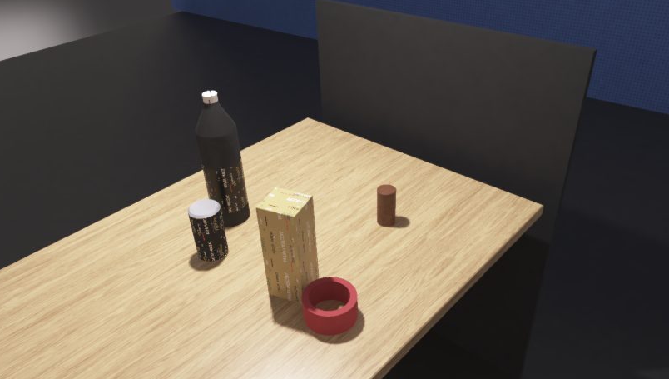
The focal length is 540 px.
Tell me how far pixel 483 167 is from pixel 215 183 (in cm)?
70.3

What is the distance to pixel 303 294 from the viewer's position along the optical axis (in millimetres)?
975

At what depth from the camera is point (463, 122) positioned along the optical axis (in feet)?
4.61

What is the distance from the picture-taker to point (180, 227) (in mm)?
1244

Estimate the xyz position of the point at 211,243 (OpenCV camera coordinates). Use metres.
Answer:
(-0.254, 0.112, 1.106)

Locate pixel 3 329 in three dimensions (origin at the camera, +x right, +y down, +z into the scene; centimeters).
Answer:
(-62.1, 26.2, 99.8)

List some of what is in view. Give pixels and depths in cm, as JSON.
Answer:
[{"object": "bottle", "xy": [222, 161], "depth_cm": 114.5}, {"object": "cylinder", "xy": [386, 205], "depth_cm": 118.1}, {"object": "can", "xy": [208, 230], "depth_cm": 108.7}]

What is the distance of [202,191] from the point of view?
4.503 ft

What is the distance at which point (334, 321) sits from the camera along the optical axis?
936 mm

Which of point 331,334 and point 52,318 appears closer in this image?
point 331,334

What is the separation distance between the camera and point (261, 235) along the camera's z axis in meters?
0.97

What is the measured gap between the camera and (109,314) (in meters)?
1.02

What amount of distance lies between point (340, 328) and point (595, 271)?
1513mm

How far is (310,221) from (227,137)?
0.949 feet

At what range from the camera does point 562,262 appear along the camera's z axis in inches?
83.89

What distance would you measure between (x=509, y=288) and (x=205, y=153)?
3.114ft

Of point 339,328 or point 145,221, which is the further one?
point 145,221
